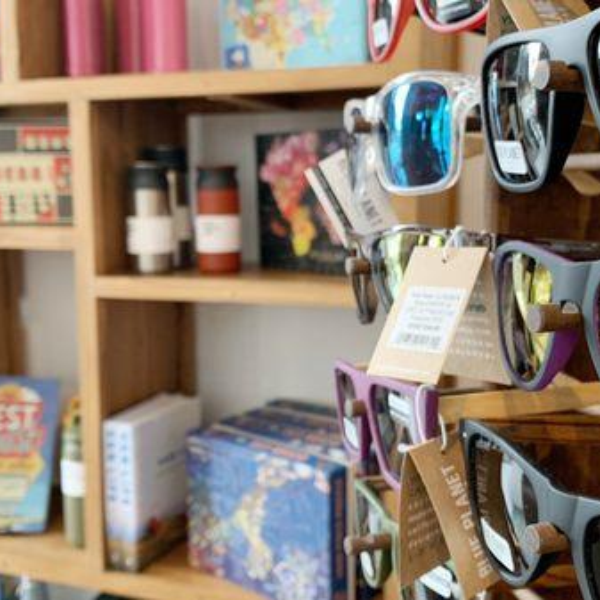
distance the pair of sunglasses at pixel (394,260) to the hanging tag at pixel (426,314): 6 cm
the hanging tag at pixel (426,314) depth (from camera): 69 cm
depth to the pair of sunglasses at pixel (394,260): 74 cm
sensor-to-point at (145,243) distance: 101 cm
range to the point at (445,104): 71 cm
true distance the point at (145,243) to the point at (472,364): 37 cm
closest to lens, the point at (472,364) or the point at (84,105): The point at (472,364)
